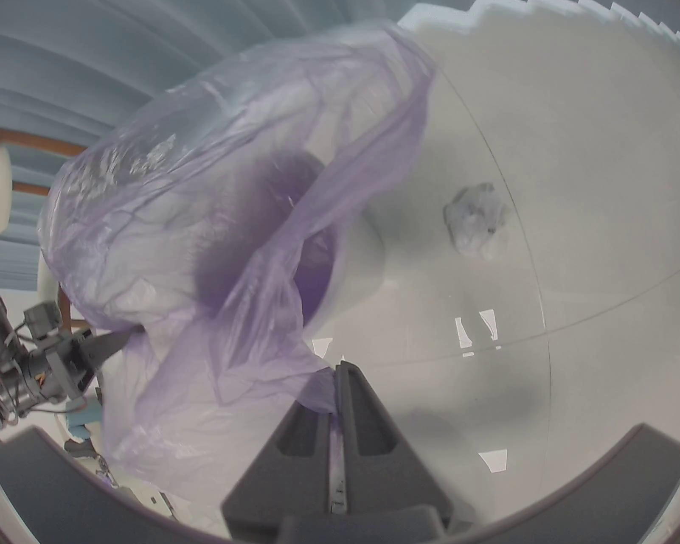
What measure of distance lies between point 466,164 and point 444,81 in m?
0.210

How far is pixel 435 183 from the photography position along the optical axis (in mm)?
359

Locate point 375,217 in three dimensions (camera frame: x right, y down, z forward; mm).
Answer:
(68, -103, 406)

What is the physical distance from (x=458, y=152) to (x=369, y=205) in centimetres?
19.8

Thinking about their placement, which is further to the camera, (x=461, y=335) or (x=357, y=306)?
(x=357, y=306)

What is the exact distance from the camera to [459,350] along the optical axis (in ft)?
1.111

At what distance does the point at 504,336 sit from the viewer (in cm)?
30.9

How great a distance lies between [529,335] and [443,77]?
535 millimetres

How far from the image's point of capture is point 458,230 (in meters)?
0.315

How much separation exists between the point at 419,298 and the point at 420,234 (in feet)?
0.367

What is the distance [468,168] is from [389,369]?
0.395m

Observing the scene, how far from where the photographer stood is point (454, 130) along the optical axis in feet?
1.118

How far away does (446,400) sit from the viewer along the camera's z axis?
34.2cm

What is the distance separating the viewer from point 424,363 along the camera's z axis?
1.190ft

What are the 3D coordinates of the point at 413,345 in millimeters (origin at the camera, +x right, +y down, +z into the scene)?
(131, 131, 372)

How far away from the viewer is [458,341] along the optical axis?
341mm

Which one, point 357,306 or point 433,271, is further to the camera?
point 357,306

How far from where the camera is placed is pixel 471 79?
31.6 cm

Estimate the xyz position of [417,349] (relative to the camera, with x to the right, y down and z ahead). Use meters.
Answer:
(0.137, 0.138, 0.369)

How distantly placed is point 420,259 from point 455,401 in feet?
0.872
